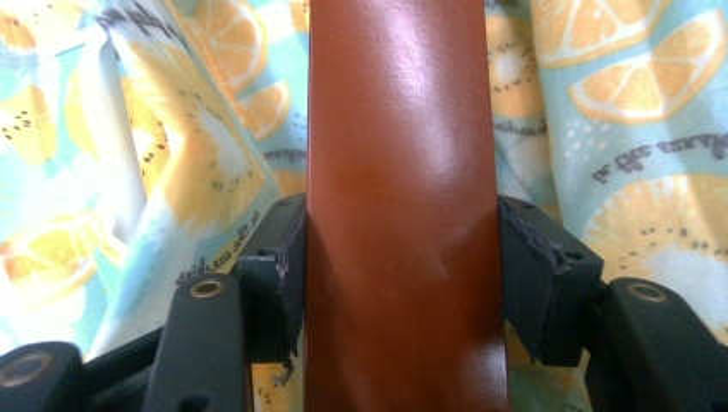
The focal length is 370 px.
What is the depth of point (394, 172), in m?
0.093
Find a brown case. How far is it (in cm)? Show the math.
Location: (399, 213)
Edges: (308, 205), (495, 205)
Span in the image = 495 - 308 = 187 px
True span ≈ 4.7 cm
Depth = focal length · true span / span in the image = 370 · 4.7 / 187 = 9.3 cm
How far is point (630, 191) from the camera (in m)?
0.092
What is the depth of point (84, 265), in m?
0.125
